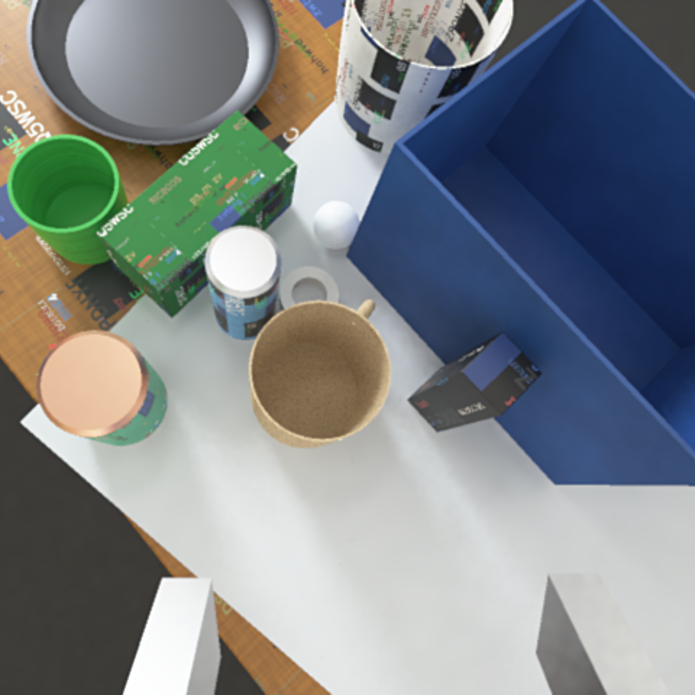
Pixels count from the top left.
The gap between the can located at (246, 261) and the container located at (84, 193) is 9 centimeters.
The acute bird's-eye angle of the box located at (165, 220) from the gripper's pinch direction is 47°.
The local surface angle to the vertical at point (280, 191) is 1°.
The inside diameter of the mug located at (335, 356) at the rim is 10 centimeters.
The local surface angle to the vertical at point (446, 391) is 0°.
